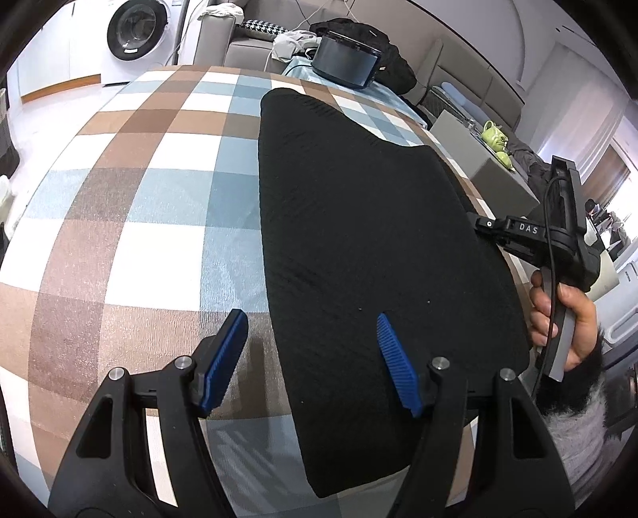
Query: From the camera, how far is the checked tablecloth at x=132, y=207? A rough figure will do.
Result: About 7 in from the camera.
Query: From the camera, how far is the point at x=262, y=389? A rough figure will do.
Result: About 5 in from the camera.
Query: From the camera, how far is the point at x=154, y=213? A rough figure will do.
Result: About 7 in from the camera.
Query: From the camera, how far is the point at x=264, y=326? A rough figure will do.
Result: About 6 in from the camera.
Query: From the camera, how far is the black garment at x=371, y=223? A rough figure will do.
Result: About 7 in from the camera.
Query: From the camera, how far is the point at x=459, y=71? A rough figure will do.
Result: About 85 in from the camera.
